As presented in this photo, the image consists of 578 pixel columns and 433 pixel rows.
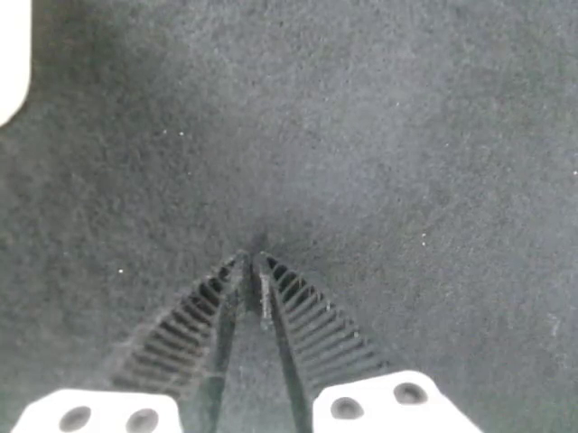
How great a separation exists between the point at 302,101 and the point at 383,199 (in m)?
0.04

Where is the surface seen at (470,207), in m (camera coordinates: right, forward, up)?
(0.059, 0.130, 0.001)

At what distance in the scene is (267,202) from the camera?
124 millimetres

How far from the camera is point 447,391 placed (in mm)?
135

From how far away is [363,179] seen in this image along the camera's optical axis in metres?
0.13

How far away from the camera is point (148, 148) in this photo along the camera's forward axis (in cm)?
11.9

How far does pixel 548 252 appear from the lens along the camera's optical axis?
0.439 feet

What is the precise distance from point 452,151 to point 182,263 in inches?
3.52

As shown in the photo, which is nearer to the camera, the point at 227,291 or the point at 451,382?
the point at 227,291

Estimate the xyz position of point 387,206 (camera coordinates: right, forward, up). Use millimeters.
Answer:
(32, 127, 1)

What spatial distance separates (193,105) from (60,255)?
5.8 centimetres

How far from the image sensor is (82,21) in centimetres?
11.5

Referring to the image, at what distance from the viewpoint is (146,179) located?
0.393 feet

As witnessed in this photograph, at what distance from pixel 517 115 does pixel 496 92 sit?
10mm

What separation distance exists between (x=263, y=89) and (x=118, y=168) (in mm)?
48

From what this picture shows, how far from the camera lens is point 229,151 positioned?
0.397 ft

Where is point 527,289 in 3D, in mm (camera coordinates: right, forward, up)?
(80, 134, -26)

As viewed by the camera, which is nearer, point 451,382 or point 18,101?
point 18,101

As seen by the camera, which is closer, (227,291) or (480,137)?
(227,291)

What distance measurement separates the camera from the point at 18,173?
0.12m

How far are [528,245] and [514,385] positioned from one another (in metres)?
0.05
